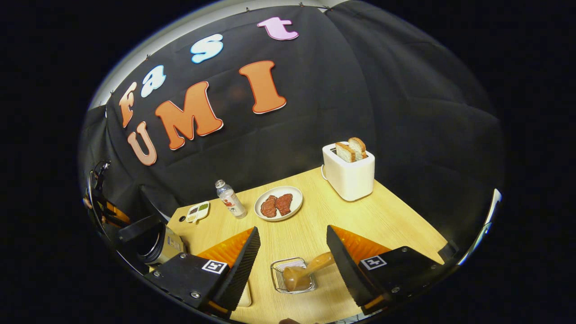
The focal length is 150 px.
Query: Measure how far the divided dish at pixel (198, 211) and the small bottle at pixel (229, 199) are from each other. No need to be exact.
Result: 14 in
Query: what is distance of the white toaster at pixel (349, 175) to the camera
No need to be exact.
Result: 16 in
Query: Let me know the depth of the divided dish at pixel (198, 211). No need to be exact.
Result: 25 in
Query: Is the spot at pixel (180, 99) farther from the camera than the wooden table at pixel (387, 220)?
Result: Yep
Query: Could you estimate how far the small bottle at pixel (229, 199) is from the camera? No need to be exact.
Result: 19 in
